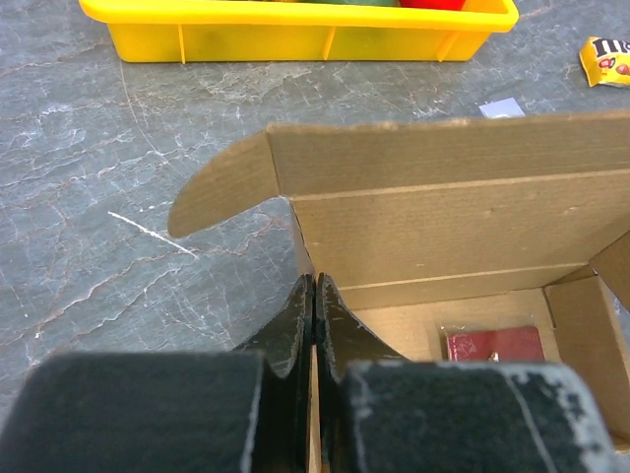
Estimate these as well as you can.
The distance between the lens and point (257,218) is 29 cm.
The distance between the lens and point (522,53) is 45 cm.
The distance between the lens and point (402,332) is 27 cm.
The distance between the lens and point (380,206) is 16 cm.
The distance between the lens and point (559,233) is 20 cm.
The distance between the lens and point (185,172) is 29 cm.
